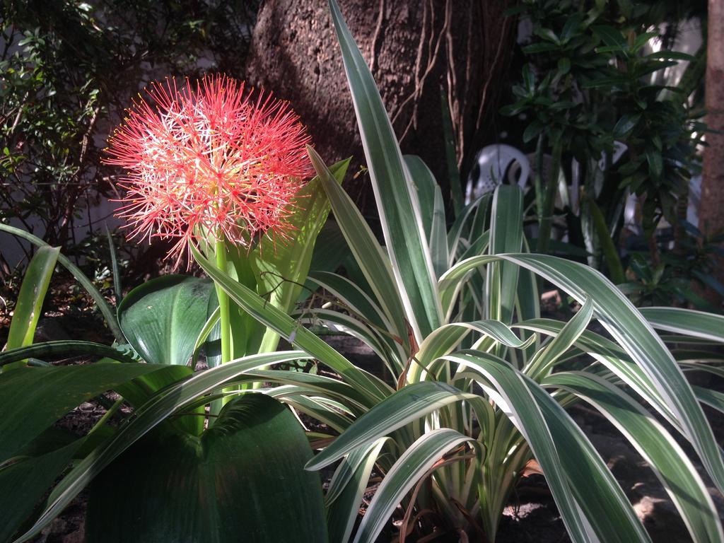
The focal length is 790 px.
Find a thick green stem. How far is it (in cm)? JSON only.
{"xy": [223, 302], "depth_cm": 72.3}
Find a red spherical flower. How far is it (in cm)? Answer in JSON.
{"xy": [208, 162], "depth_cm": 65.2}
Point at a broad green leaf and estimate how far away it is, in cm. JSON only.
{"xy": [363, 247], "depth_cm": 75.8}
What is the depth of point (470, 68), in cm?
105.7
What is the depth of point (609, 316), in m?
0.633
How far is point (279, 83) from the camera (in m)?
1.026
